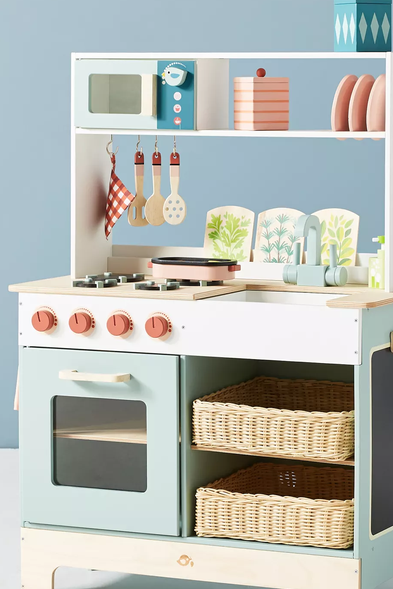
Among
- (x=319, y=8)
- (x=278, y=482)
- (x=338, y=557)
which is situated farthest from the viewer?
(x=319, y=8)

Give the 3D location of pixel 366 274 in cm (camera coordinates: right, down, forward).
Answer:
(48, -6, 574)

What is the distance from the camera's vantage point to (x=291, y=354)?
16.6ft

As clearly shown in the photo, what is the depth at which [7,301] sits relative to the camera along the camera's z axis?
343 inches

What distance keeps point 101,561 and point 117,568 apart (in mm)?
55

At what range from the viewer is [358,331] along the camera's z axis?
4.95 metres

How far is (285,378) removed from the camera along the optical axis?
20.0ft

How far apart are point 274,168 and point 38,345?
2.97 metres

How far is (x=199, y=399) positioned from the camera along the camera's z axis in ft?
17.6

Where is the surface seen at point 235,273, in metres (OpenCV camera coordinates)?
(0.11, -0.06, 5.97)

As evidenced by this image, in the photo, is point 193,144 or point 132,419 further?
point 193,144

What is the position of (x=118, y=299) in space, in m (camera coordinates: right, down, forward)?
(-0.21, 0.01, 5.41)

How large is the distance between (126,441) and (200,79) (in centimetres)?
106

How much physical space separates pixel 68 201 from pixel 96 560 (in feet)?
10.9

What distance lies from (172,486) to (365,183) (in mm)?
3214

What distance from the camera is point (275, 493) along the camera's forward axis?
242 inches

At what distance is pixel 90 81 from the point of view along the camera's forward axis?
230 inches

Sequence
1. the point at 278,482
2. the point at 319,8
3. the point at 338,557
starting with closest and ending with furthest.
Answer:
1. the point at 338,557
2. the point at 278,482
3. the point at 319,8

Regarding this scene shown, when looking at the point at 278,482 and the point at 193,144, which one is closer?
the point at 278,482

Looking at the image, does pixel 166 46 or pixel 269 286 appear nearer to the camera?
pixel 269 286

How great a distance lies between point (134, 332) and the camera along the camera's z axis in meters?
5.37

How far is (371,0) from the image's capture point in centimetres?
535

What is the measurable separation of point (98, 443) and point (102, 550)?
0.29 m
